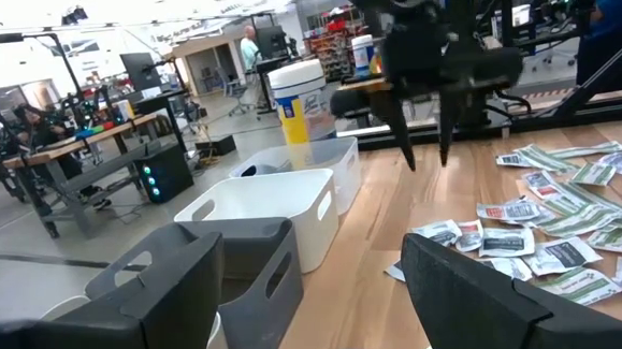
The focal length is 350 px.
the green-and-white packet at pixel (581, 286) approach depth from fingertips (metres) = 0.15
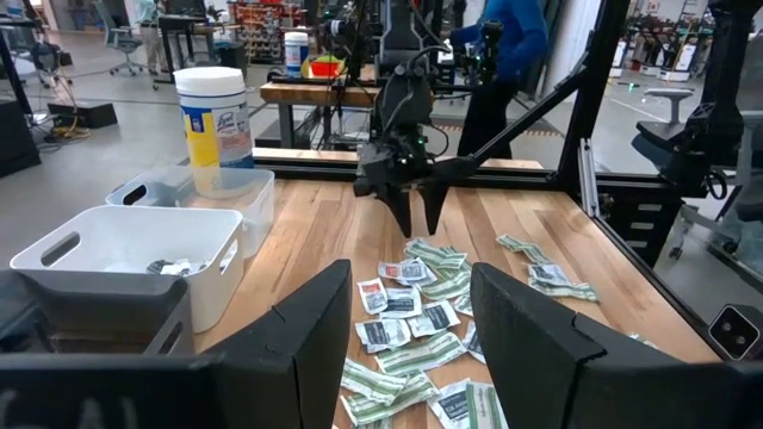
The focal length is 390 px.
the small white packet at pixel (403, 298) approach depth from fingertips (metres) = 0.31
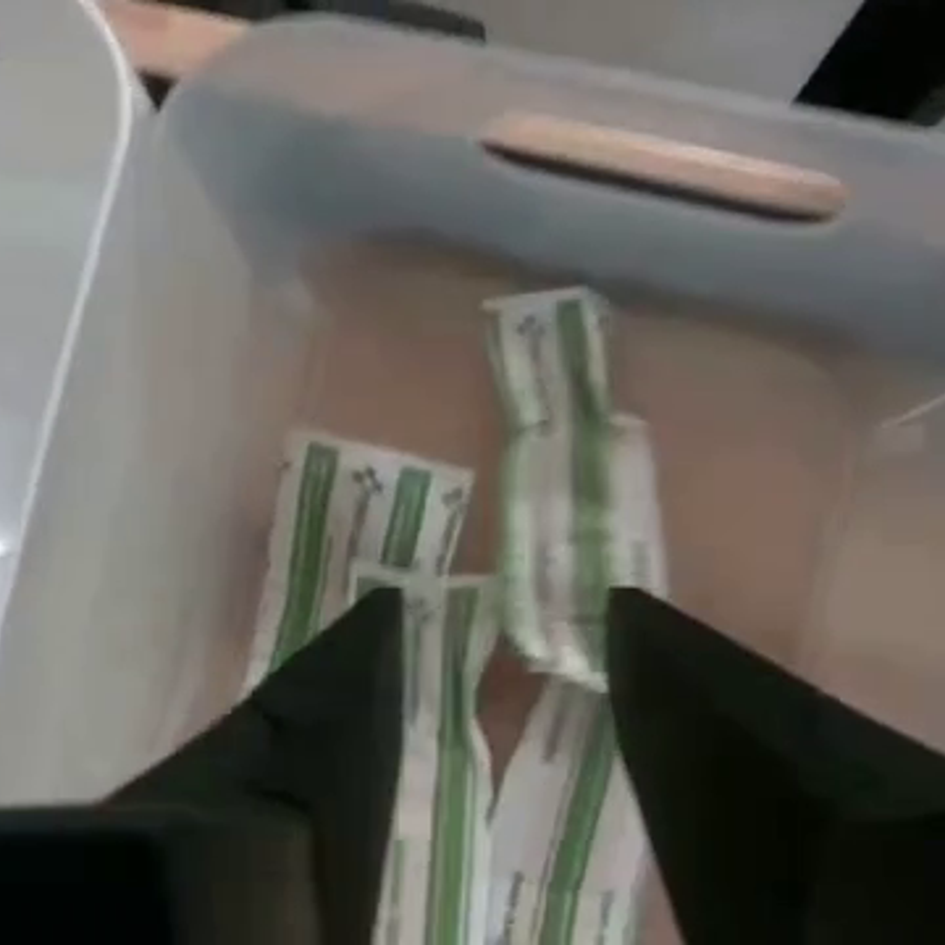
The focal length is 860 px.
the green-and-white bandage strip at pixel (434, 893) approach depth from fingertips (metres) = 0.04
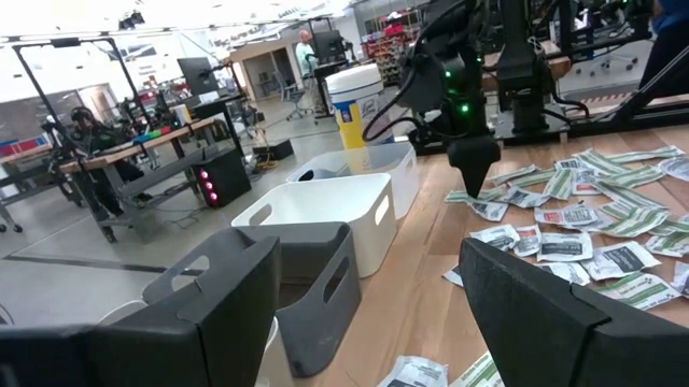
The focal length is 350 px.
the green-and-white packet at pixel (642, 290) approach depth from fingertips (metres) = 0.15
